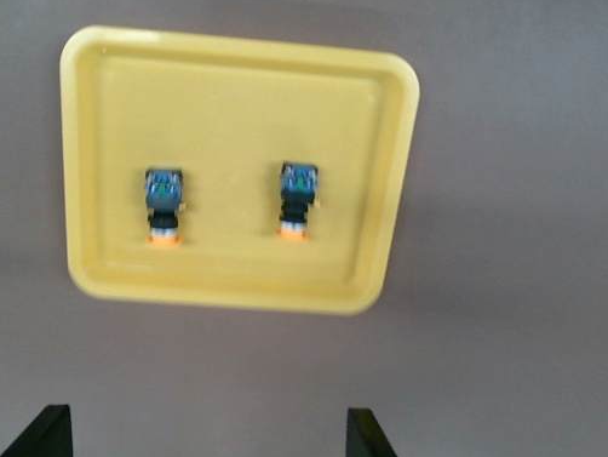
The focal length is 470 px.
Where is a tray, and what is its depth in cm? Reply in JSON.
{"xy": [103, 138], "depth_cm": 47.3}
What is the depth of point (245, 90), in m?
0.461
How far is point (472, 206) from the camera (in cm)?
50.5
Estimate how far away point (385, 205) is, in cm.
48.0
